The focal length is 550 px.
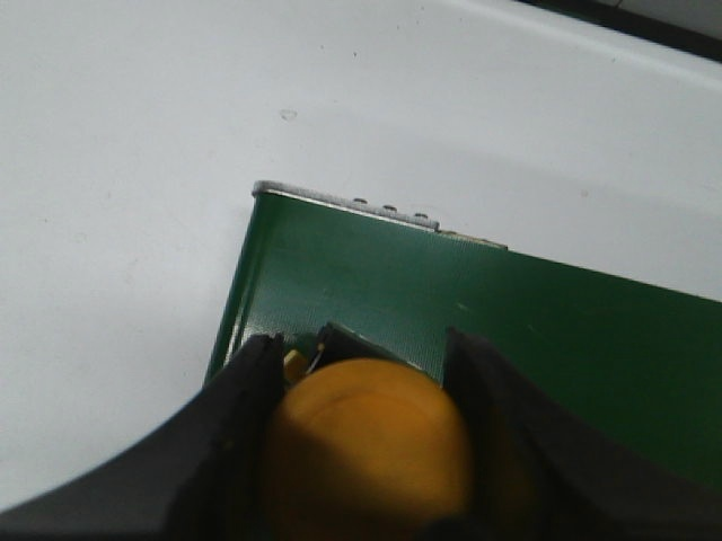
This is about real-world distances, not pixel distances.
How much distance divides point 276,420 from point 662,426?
0.200m

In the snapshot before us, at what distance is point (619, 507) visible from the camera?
0.205 feet

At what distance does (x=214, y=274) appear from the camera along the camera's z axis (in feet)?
0.948

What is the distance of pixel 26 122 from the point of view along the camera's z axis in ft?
0.957

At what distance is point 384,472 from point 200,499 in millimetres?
37

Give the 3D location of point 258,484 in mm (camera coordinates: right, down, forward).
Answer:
(-19, 43, 100)

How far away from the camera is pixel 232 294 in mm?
225

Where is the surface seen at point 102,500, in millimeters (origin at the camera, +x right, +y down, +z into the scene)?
(-29, 29, 63)

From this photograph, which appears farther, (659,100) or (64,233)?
(659,100)

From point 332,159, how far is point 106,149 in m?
0.120

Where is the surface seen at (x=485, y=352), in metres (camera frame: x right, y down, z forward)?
(0.025, 0.021, 0.111)

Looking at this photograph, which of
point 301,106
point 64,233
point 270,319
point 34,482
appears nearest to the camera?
point 270,319

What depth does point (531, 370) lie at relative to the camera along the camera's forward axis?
23.3cm

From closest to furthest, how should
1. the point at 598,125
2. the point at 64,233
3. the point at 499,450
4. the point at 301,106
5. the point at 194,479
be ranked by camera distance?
the point at 194,479 → the point at 499,450 → the point at 64,233 → the point at 301,106 → the point at 598,125

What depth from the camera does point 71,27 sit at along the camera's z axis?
1.010 ft

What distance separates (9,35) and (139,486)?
1.051ft

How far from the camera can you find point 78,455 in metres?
0.262

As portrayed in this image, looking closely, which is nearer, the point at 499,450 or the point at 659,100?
the point at 499,450

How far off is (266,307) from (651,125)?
0.270 metres

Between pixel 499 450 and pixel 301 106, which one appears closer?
pixel 499 450

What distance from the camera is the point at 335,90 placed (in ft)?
1.056

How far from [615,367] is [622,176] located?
14.4 cm

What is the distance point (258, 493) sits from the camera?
0.100 metres
